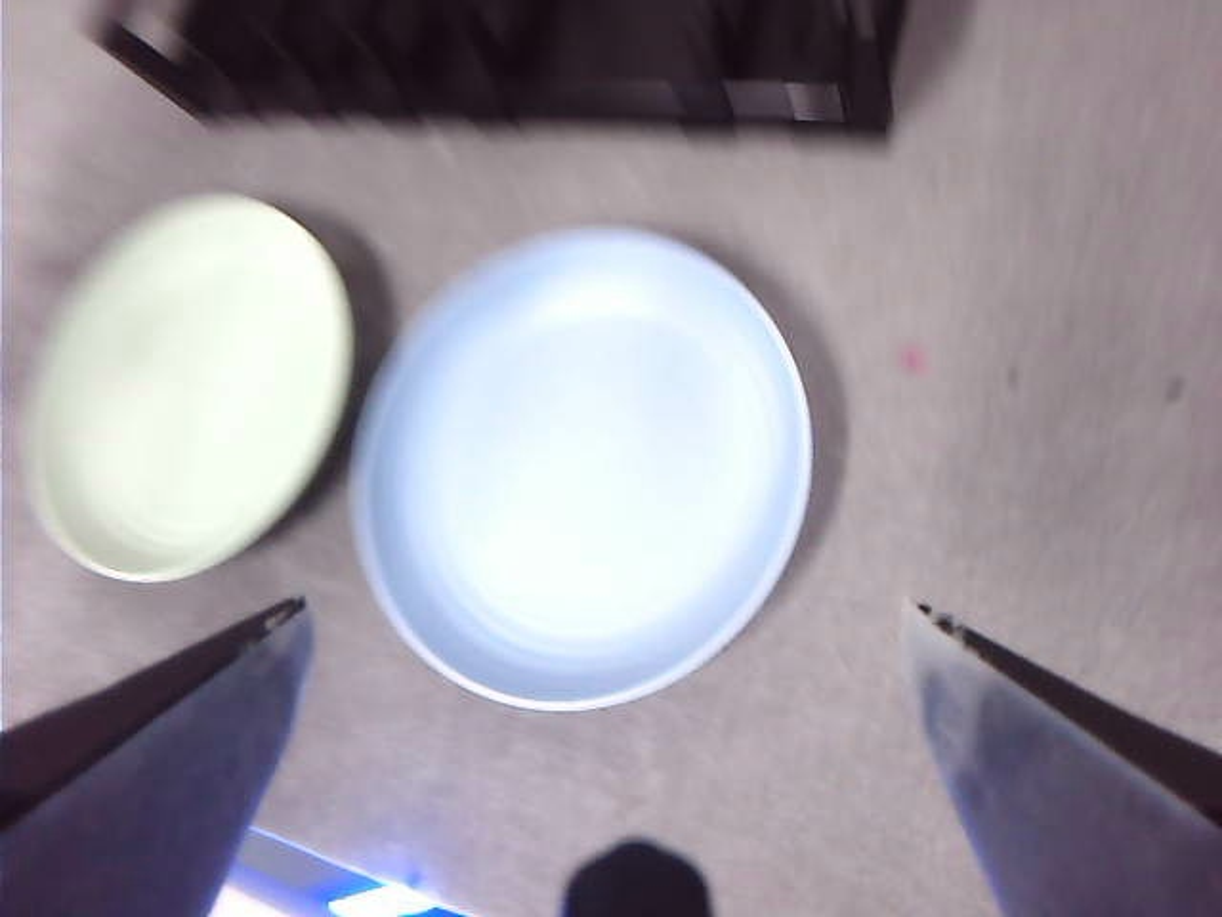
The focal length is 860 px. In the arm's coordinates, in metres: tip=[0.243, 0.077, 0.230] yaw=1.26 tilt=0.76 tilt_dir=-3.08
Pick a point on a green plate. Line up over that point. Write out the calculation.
Green plate: pixel (188, 396)
Going straight down, the gripper lands at: (802, 700)
Gap right in the picture ~ -0.314 m
Gap up in the picture ~ 0.157 m
Picture right, in the arm's axes = (cos(yaw), sin(yaw)) = (cos(1.26), sin(1.26)) = (0.306, 0.952)
Picture up, in the arm's axes = (-sin(yaw), cos(yaw)) = (-0.952, 0.306)
Move = gap right * picture right + gap up * picture up = -0.314 * (0.306, 0.952) + 0.157 * (-0.952, 0.306) = (-0.246, -0.251) m
Target = tip + move = (0.243, 0.077) + (-0.246, -0.251) = (-0.003, -0.174) m
Length of the move = sqrt((-0.246)**2 + (-0.251)**2) = 0.351 m
Lined up to begin with (within 0.02 m)? 0.351 >= 0.02, so no
